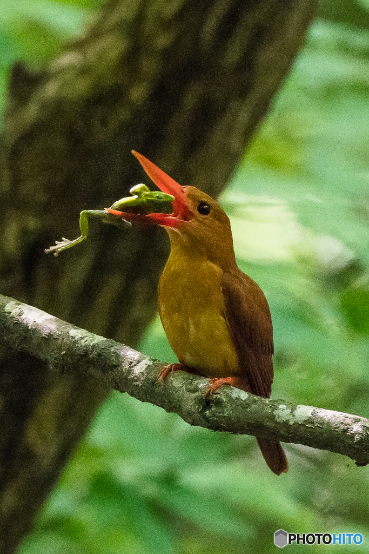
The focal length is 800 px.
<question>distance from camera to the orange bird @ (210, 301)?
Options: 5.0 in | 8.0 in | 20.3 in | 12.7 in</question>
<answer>20.3 in</answer>
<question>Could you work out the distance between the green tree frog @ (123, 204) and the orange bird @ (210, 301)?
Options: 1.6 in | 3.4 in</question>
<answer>3.4 in</answer>
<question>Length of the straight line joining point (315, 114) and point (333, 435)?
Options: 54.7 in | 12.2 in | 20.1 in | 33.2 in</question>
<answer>12.2 in</answer>
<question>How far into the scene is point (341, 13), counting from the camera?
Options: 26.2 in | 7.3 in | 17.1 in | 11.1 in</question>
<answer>26.2 in</answer>
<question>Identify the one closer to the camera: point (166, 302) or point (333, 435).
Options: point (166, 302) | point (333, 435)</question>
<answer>point (333, 435)</answer>
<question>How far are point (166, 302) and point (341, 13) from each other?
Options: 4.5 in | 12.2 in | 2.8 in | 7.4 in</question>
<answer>12.2 in</answer>
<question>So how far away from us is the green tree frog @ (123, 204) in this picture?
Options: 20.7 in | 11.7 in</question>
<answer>20.7 in</answer>
